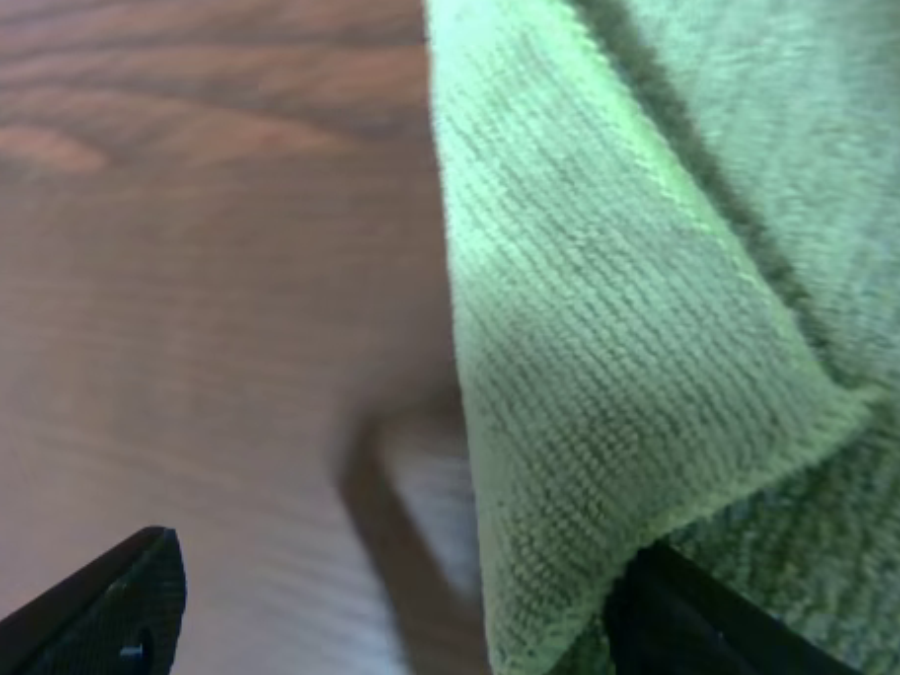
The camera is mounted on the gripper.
From the fingertips, the distance to the cloth near <729, 143> comes to 0.082 metres.
